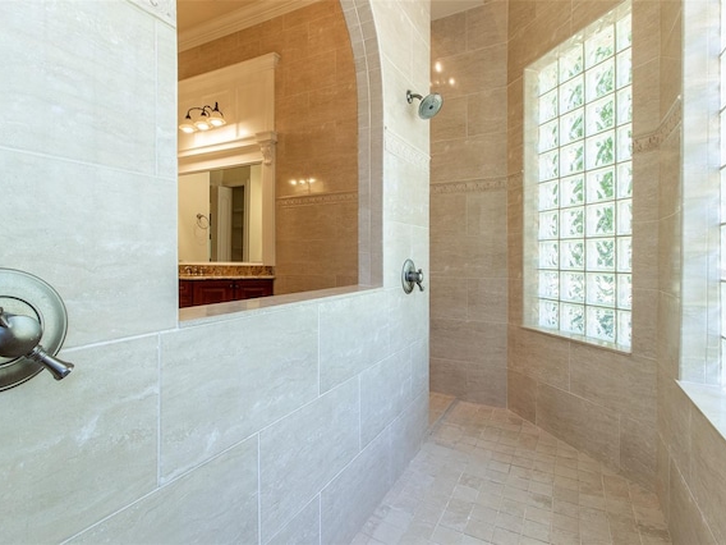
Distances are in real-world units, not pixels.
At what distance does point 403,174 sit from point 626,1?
1485mm

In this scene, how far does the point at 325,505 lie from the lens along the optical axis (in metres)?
1.32

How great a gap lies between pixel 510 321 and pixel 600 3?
6.45 ft

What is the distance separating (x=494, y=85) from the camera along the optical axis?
9.23 ft

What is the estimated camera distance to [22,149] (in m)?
0.57

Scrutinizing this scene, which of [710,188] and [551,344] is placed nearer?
[710,188]

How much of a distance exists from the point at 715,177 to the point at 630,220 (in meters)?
0.64

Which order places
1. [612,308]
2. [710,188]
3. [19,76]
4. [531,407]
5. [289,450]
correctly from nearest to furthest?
[19,76]
[289,450]
[710,188]
[612,308]
[531,407]

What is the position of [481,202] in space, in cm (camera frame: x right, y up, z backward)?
(89, 52, -288)

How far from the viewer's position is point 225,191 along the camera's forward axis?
3652 mm

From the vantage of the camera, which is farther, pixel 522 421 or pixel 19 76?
pixel 522 421

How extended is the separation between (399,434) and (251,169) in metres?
2.71

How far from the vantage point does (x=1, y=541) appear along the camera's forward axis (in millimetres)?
555

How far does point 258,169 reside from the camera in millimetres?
3486

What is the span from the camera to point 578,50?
2353 mm

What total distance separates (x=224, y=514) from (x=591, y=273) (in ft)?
7.38

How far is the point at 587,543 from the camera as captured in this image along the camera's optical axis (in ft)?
4.94

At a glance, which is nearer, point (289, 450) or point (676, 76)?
point (289, 450)

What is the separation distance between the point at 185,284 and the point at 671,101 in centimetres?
349

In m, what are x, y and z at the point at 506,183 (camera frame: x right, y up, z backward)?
(1.05, 0.65, -2.80)

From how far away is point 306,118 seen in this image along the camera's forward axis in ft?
10.7

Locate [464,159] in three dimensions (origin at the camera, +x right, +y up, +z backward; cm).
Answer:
(77, 86, -292)

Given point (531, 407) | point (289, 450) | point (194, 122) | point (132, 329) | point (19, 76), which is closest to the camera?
point (19, 76)
